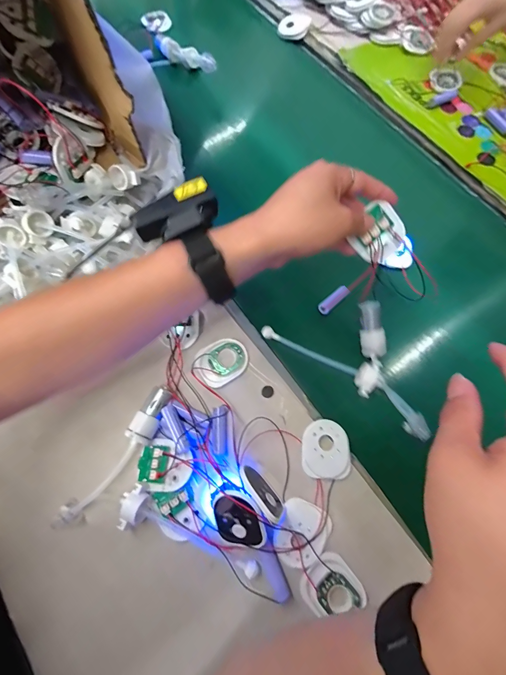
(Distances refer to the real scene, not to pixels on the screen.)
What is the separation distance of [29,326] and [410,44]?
78.6 cm

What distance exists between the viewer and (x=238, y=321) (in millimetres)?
377

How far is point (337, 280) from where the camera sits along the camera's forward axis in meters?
0.41

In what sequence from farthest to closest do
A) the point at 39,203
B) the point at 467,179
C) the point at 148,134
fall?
1. the point at 467,179
2. the point at 148,134
3. the point at 39,203

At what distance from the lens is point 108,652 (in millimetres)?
282

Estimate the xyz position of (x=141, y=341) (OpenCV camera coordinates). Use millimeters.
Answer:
(-97, 4, 274)

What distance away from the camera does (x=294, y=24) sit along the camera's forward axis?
596 mm

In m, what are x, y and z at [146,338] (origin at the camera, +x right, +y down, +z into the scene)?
(-0.093, 0.001, 0.274)

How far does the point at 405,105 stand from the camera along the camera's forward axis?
1.737 feet

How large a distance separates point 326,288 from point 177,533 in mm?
326

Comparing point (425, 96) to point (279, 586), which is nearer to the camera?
point (279, 586)

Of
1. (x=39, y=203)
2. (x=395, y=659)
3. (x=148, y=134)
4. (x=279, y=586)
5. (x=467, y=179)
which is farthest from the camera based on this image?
(x=467, y=179)

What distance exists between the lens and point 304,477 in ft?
1.04

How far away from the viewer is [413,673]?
147mm

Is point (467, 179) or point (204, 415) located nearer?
point (204, 415)

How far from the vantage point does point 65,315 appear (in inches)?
9.16

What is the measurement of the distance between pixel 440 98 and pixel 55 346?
67.0 cm

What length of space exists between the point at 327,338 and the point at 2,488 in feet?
1.32

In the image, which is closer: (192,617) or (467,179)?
(192,617)

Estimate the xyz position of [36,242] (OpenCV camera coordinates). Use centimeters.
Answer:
(-24.1, -10.6, 34.8)

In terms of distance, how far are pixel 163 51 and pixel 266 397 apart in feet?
2.07

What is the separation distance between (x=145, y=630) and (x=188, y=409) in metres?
0.20

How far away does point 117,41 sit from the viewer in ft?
1.48
